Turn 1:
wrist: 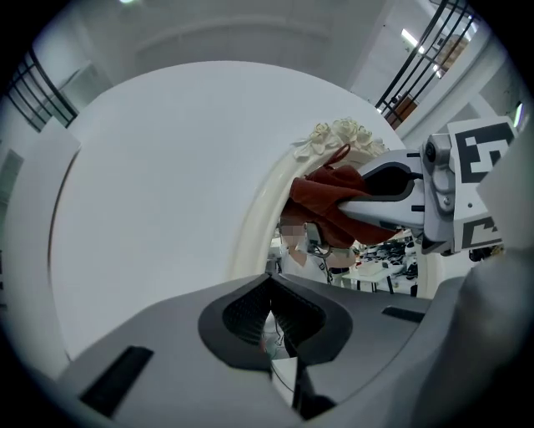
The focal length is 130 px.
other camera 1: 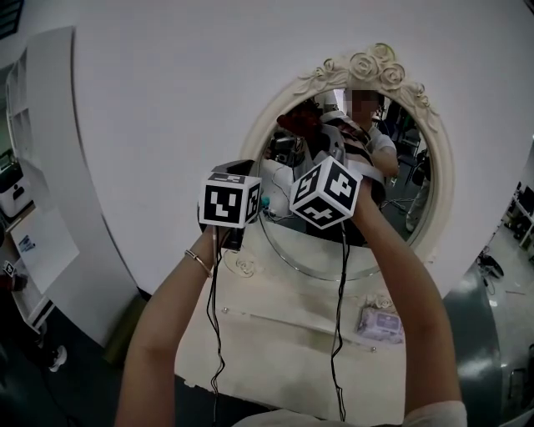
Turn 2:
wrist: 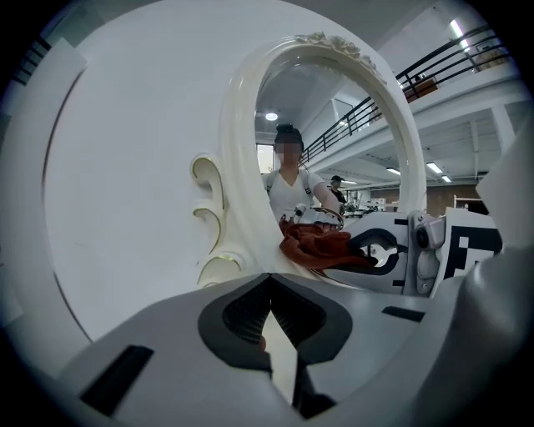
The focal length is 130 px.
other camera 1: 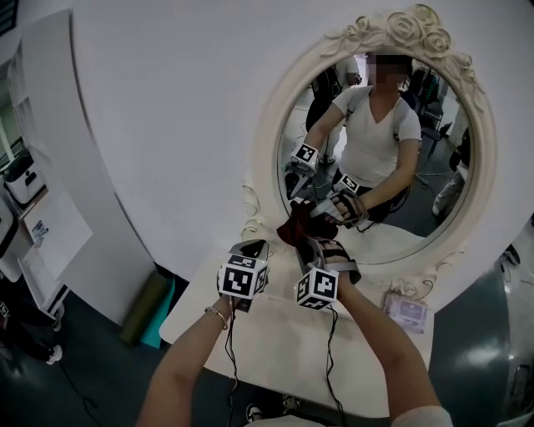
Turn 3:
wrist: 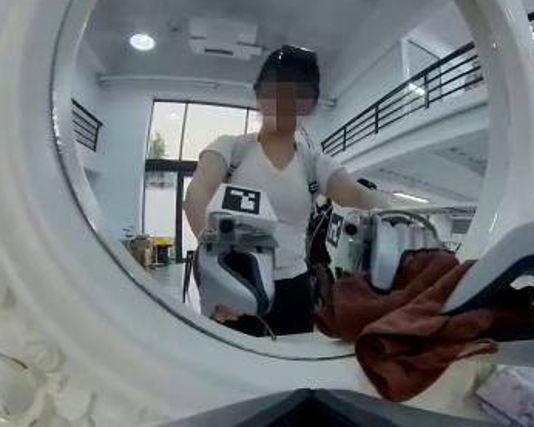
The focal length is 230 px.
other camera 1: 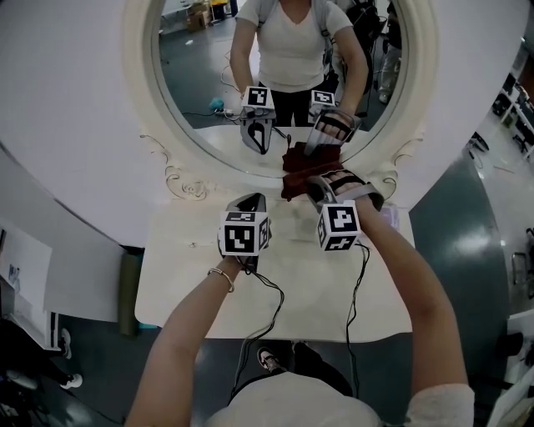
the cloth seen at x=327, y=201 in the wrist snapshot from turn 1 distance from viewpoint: 14 cm
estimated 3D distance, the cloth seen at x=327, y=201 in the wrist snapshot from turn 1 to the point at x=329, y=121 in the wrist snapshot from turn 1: 24 cm
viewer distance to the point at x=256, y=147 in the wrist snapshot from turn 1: 19 cm
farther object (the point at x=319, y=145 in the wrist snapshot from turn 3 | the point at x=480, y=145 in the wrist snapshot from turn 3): The point at x=319, y=145 in the wrist snapshot from turn 3
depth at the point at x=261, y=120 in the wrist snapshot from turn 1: 22 cm
